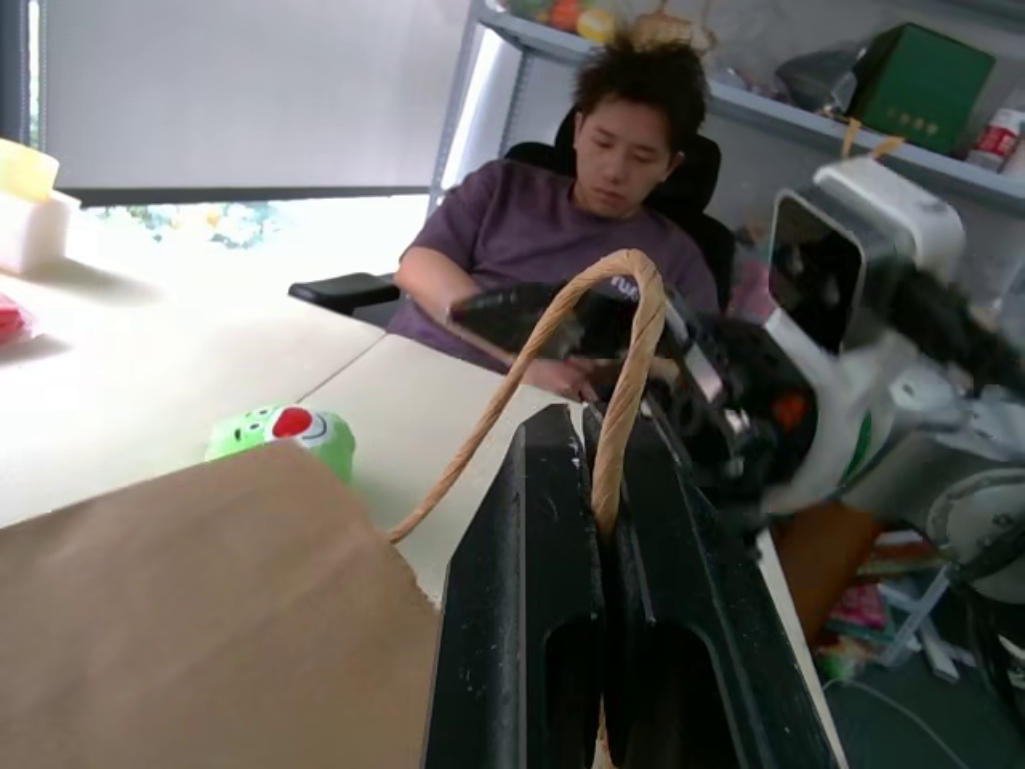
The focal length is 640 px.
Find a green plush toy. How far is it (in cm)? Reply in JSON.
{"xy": [317, 431], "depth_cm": 37.6}
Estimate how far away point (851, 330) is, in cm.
19.6
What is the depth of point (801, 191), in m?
0.198
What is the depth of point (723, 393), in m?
0.200
